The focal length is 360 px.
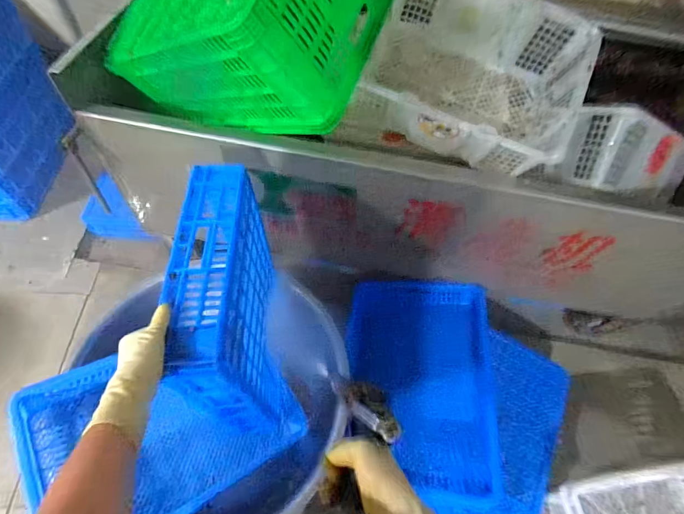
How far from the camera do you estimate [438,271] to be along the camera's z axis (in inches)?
43.98

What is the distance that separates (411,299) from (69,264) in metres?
1.18

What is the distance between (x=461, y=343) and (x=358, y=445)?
77.5cm

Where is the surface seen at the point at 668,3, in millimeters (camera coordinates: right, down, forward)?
(1168, -910, 1330)

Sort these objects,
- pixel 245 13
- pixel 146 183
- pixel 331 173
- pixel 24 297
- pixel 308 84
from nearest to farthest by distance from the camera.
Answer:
pixel 245 13 < pixel 308 84 < pixel 331 173 < pixel 146 183 < pixel 24 297

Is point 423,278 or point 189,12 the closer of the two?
point 189,12

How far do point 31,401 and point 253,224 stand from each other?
2.055ft

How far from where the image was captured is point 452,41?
932 millimetres

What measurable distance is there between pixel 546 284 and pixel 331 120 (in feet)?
2.42

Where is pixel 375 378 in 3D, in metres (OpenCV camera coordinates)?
(0.102, 0.377, 1.135)

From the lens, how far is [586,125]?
818 mm

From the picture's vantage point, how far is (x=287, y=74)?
0.60 meters

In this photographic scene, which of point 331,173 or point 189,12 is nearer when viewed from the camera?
point 189,12

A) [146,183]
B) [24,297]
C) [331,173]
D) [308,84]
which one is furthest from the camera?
[24,297]

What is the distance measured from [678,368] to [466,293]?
81.2 centimetres

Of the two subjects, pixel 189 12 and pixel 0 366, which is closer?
pixel 189 12

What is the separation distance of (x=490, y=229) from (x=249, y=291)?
681 millimetres

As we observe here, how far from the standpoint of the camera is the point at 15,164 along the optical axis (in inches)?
47.70

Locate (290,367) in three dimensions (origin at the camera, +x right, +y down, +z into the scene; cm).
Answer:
(-14.6, 31.0, 101.6)

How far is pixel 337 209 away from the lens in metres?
0.97

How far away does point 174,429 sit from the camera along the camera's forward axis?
0.86 metres

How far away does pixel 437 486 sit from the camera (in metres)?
0.94

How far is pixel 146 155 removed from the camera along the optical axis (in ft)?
3.26
